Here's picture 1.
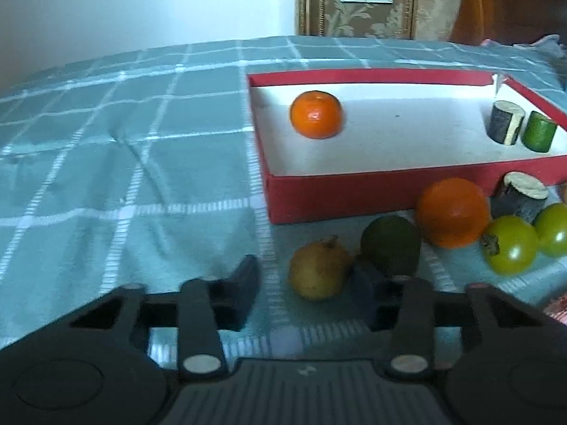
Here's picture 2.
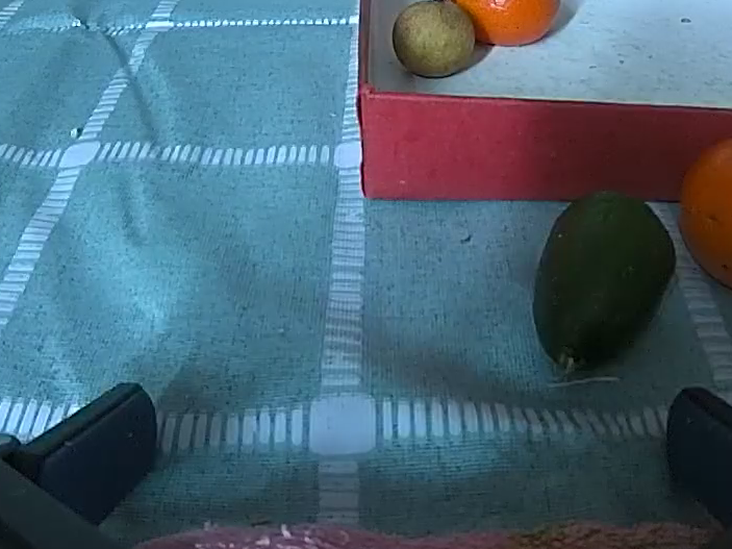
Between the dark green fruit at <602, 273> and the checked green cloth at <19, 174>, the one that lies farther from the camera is the checked green cloth.
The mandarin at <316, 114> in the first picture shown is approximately 5 cm in width.
